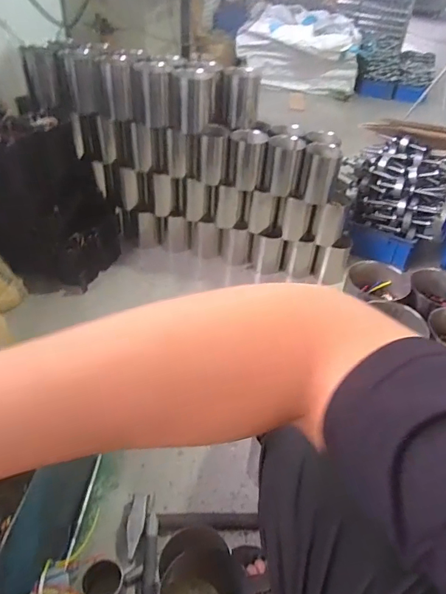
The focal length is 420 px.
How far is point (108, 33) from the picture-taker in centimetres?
206.7

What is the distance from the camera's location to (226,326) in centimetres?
25.8

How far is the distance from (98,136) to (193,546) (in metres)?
1.253

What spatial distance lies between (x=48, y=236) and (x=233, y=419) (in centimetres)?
124.8

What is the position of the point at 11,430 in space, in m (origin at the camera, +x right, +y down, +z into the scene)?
(-0.114, 0.072, 0.239)

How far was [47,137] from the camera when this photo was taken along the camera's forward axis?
4.092ft

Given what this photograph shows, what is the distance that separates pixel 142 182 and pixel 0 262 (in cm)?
51.3

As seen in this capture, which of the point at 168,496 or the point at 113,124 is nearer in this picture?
the point at 168,496

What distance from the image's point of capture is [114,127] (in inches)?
55.16

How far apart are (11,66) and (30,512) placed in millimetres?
1741

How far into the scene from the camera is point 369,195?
156.5 cm

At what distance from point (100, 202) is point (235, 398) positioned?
141.4 centimetres

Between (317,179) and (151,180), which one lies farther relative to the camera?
(151,180)

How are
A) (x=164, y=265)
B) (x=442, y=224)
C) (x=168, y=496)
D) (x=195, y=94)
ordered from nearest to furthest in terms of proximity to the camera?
1. (x=168, y=496)
2. (x=195, y=94)
3. (x=164, y=265)
4. (x=442, y=224)

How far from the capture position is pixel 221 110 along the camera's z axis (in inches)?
54.21

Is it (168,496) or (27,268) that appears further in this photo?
(27,268)

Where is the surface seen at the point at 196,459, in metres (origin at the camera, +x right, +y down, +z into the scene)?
(-0.059, 0.382, 1.003)

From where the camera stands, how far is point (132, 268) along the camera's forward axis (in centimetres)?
150.5

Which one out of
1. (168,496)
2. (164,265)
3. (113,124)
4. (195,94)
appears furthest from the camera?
(164,265)

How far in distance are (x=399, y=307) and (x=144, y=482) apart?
0.664m

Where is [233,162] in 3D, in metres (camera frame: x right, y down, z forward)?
(0.036, -0.439, 1.366)

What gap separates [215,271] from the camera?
64.59 inches

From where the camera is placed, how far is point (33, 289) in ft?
4.570
